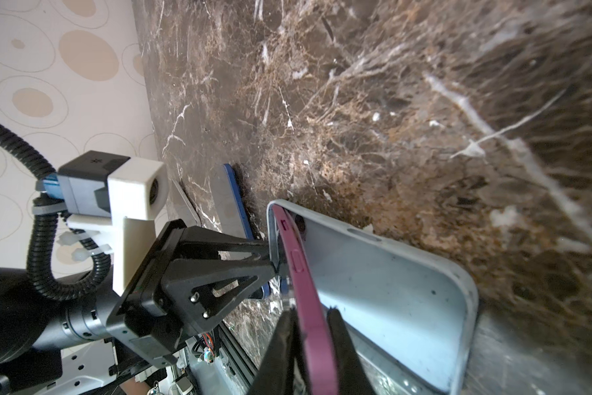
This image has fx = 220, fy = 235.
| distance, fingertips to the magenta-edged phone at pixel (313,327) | 0.029 meters |
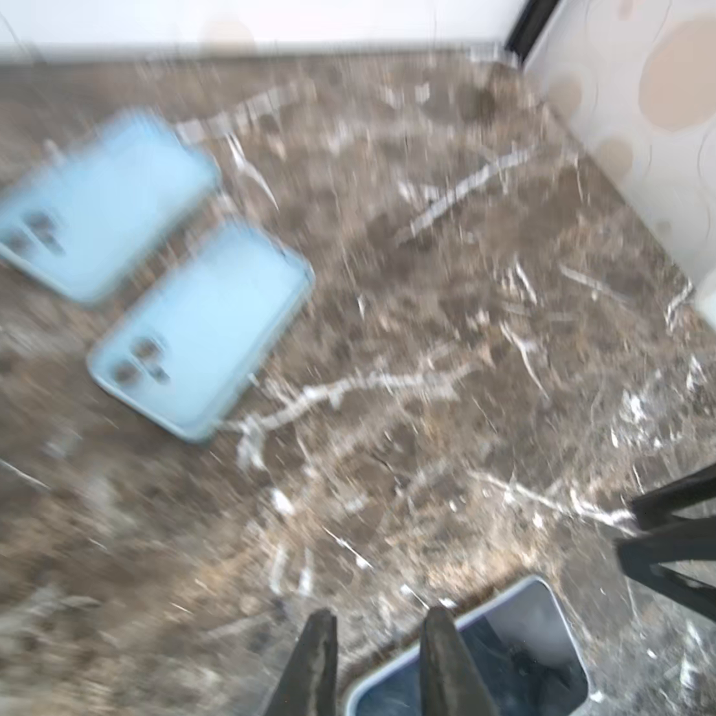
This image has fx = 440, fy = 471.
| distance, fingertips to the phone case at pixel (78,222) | 0.312 meters |
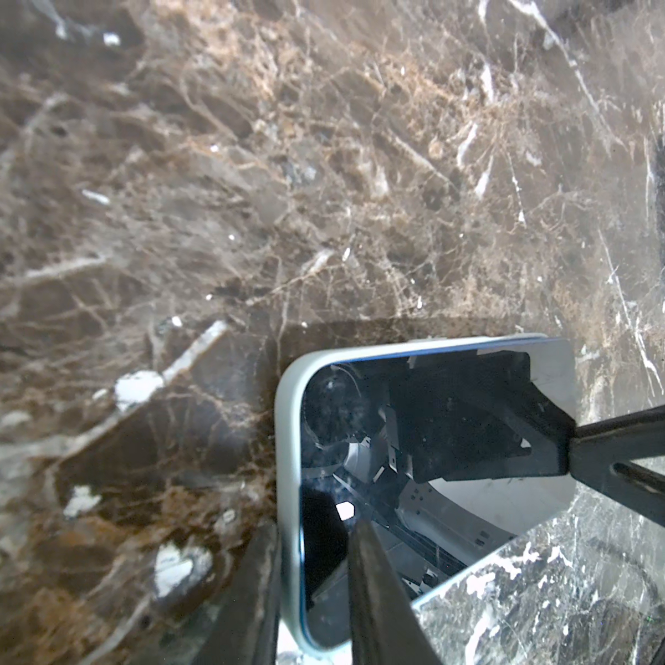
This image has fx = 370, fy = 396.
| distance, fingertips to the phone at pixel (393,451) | 0.033 meters |
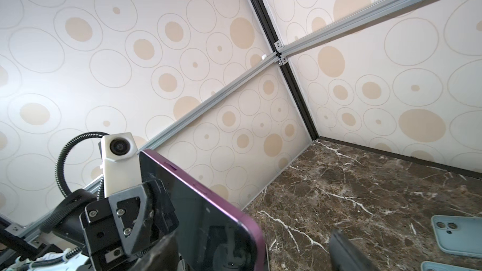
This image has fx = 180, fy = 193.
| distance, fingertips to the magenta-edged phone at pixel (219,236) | 0.024 meters |
